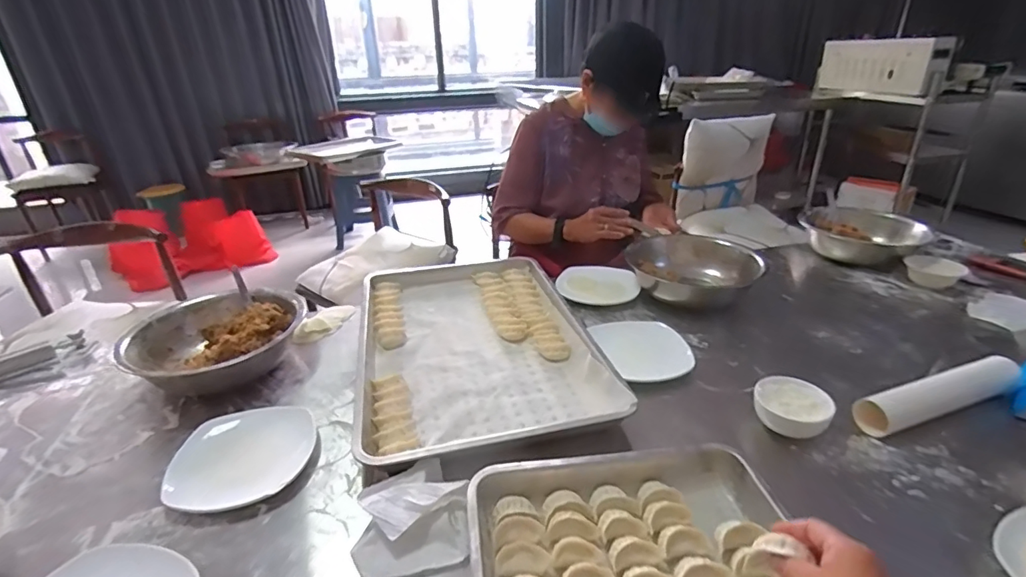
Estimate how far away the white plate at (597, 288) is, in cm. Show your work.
Endpoints: (555, 283), (640, 287)
True size ≈ 18.7 cm
Size in pixels = √((640 − 555)² + (287 − 283)²) = 85 px
Focal length ≈ 500 px
Depth = focal length × true size / size in pixels = 500 × 18.7 / 85 = 110.0 cm
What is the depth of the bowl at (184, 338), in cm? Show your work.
Endpoints: (113, 359), (305, 311)
True size ≈ 35.4 cm
Size in pixels = √((305 − 113)² + (359 − 311)²) = 198 px
Depth = focal length × true size / size in pixels = 500 × 35.4 / 198 = 89.4 cm
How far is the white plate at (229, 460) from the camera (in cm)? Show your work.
Endpoints: (162, 481), (317, 438)
True size ≈ 22.0 cm
Size in pixels = √((317 − 162)² + (481 − 438)²) = 161 px
Depth = focal length × true size / size in pixels = 500 × 22.0 / 161 = 68.3 cm
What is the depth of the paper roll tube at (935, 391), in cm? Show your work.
Endpoints: (854, 423), (1019, 369)
True size ≈ 25.4 cm
Size in pixels = √((1019 − 854)² + (423 − 369)²) = 174 px
Depth = focal length × true size / size in pixels = 500 × 25.4 / 174 = 73.0 cm
